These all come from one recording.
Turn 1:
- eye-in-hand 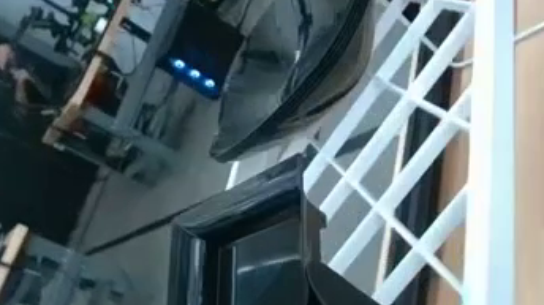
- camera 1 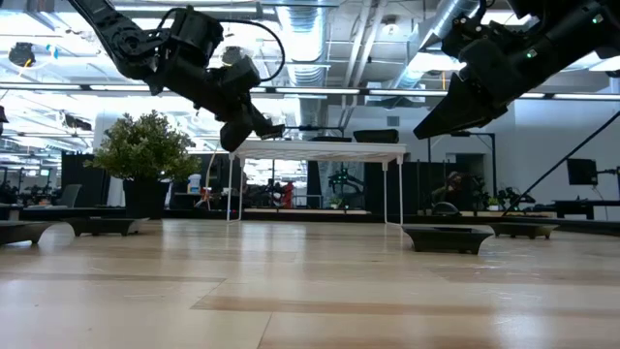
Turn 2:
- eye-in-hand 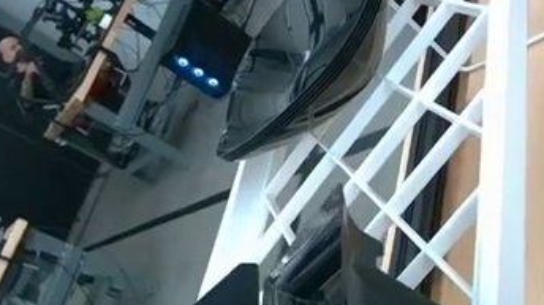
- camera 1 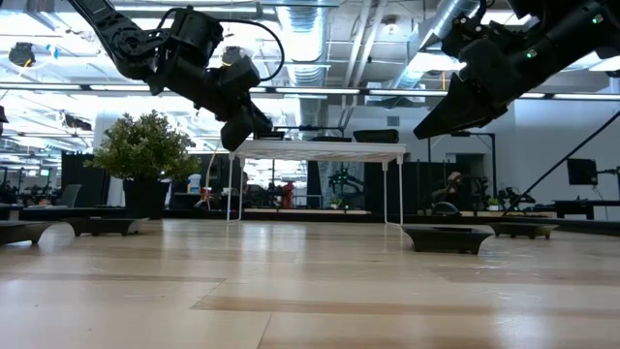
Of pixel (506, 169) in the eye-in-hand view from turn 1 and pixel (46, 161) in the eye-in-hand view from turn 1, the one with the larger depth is pixel (46, 161) in the eye-in-hand view from turn 1.
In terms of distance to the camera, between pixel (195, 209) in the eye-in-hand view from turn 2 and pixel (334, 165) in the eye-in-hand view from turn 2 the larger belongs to pixel (195, 209) in the eye-in-hand view from turn 2.
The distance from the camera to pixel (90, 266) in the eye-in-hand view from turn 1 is 3.19 m.
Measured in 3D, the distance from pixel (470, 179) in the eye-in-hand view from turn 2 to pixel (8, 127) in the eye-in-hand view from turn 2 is 3.74 m.
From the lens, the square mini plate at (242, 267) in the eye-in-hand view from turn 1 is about 0.13 m away.
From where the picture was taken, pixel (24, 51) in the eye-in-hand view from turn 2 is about 3.46 m away.
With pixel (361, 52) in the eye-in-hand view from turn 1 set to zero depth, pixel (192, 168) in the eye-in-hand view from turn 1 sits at 3.22 m.
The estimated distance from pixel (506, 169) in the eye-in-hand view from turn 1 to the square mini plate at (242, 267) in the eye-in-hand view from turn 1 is 0.07 m.
